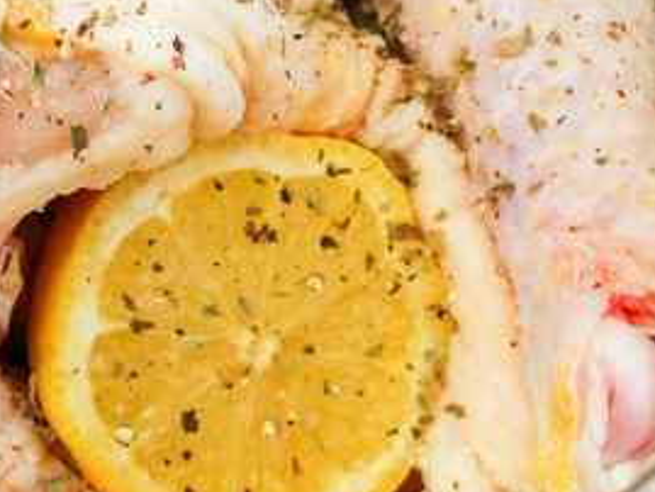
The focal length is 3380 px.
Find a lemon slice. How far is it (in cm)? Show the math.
Location: (244, 342)
Endpoints: (79, 466), (412, 213)
Size in pixels = sqrt((412 - 79)^2 + (466 - 213)^2) = 418 px
Real size: about 5.5 cm
Distance = focal length * real size / size in pixels = 3380 * 5.5 / 418 = 44.5 cm
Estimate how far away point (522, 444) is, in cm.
43.6
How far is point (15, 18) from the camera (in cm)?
43.7
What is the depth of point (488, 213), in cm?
45.3
